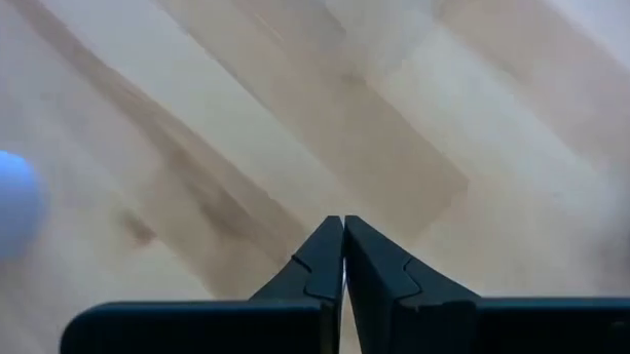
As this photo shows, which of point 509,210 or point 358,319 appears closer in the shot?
point 358,319

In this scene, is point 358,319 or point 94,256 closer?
point 358,319

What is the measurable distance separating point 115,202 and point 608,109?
10.08 inches

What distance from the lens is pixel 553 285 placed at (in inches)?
6.27

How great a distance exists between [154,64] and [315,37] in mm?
88

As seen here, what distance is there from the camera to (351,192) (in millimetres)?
169

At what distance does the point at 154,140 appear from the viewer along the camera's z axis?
0.179 meters

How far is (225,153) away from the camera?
175mm

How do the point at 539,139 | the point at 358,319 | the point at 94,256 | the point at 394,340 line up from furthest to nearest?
the point at 94,256
the point at 539,139
the point at 358,319
the point at 394,340

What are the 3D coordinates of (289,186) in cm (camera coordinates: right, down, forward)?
(-1.3, 0.5, 17.2)

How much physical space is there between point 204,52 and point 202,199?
78 millimetres

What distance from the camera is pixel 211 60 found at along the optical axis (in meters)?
0.177

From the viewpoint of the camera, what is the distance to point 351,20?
170 millimetres

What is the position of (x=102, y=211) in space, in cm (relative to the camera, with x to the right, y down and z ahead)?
(-11.6, 1.9, 18.2)

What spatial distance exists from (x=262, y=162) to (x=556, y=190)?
14.6cm

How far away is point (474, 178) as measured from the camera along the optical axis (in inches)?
6.43

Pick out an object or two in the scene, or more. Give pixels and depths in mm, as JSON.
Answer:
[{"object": "worktop", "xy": [298, 116], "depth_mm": 172}]

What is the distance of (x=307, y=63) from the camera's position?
0.172 meters
